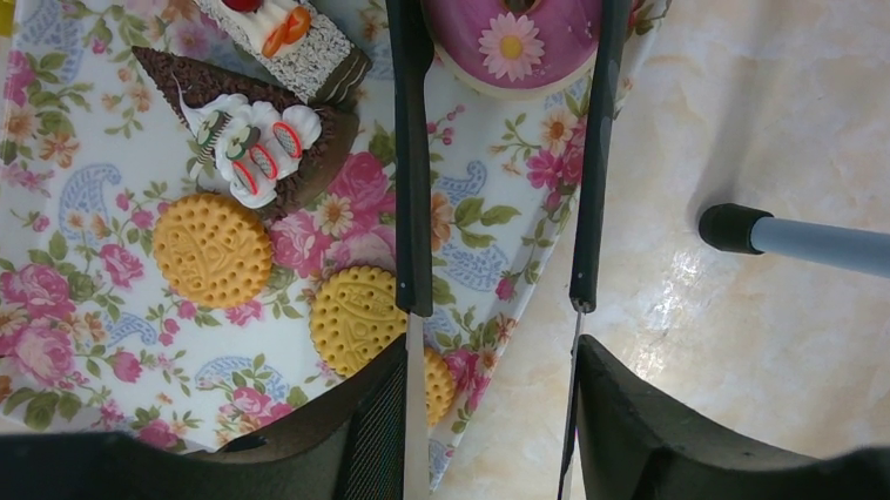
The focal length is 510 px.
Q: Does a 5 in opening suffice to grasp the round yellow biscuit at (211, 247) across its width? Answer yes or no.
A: yes
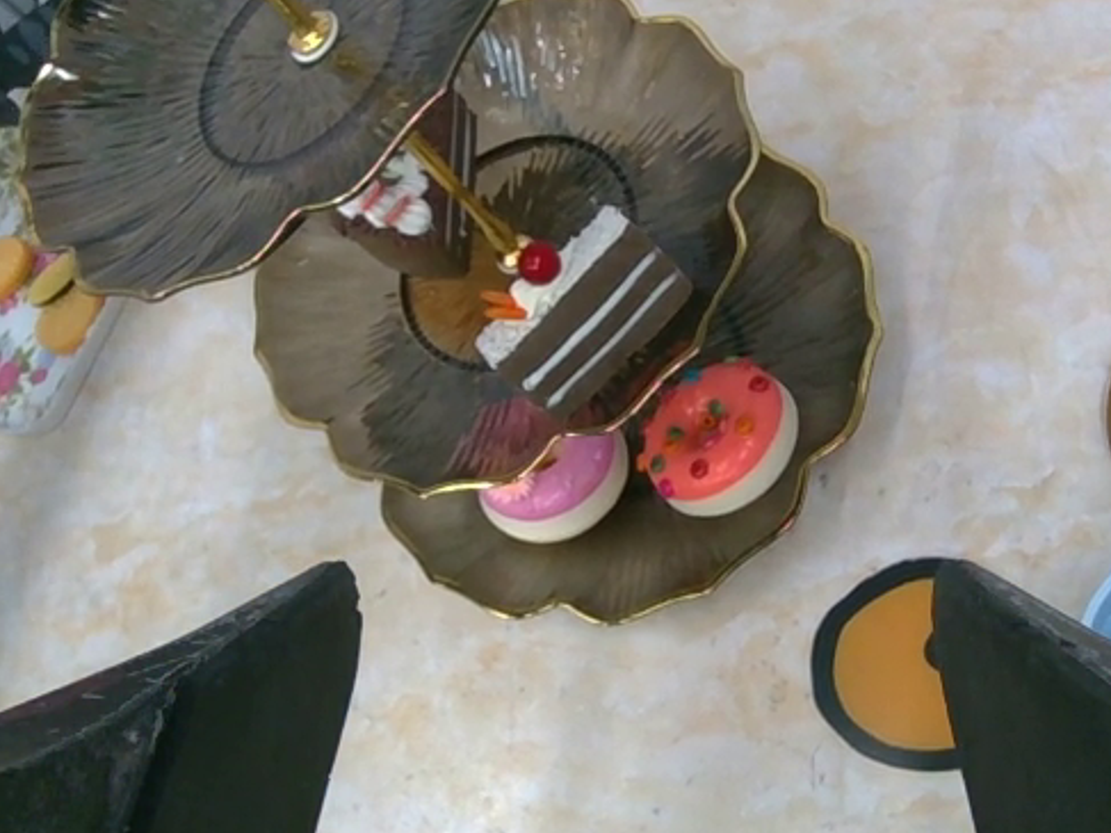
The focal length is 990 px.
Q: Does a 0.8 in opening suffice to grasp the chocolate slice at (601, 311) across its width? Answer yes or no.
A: no
